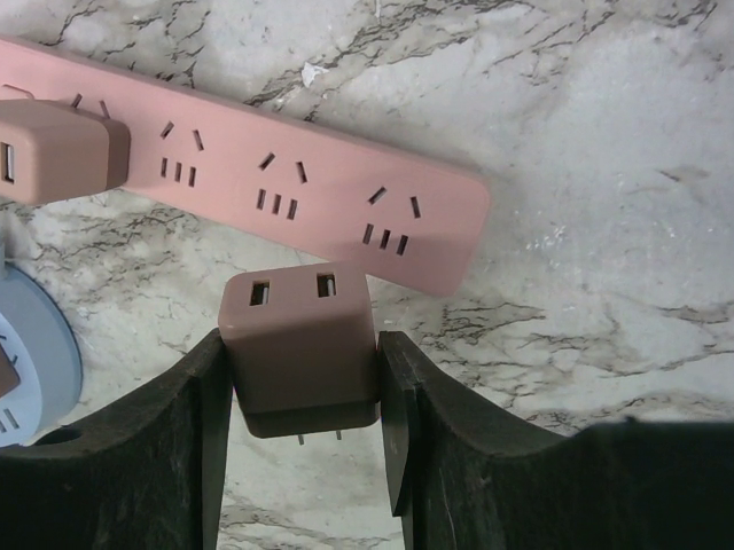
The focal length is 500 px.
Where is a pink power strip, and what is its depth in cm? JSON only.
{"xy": [367, 205], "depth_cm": 17.3}
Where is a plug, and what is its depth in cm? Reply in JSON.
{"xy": [40, 151], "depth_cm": 15.4}
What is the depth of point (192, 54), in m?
0.203
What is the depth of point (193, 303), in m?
0.244
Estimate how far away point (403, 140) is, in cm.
18.9
